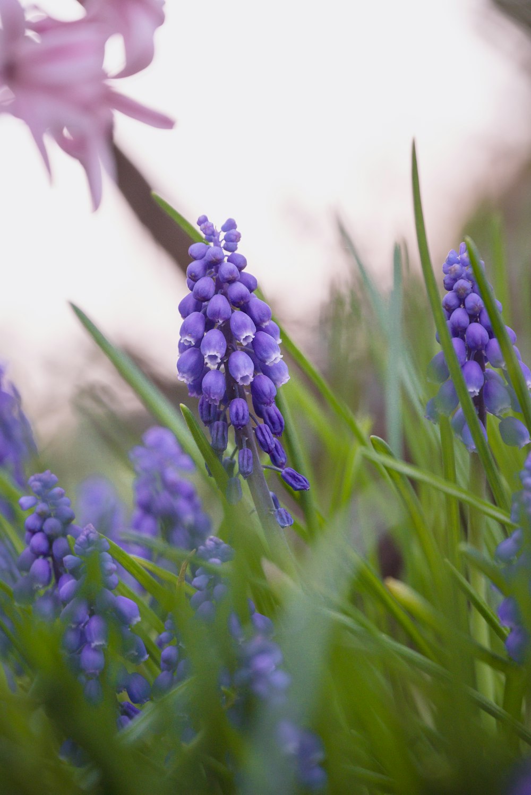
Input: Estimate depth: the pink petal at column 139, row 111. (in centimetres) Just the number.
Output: 18.1
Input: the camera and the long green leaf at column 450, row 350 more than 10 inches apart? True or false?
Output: False
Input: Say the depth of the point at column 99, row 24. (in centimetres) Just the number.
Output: 18.3
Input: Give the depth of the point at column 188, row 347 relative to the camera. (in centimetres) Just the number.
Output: 16.6
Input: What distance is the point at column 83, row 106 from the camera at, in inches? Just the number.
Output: 7.2
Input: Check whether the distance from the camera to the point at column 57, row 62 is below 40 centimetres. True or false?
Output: True
